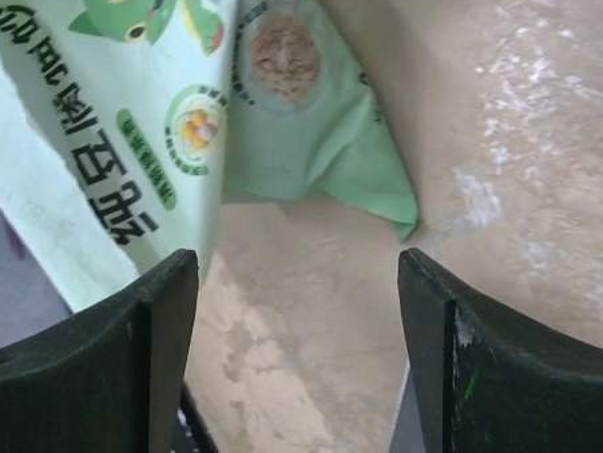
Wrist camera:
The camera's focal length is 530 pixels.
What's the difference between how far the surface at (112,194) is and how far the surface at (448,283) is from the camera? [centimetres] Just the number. 10
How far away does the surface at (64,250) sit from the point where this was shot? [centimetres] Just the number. 21
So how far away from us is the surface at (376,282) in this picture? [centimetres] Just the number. 30
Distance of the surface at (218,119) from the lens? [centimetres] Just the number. 21
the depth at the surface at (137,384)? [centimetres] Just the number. 10
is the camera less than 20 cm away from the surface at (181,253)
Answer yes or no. yes
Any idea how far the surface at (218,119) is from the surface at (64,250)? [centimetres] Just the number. 8
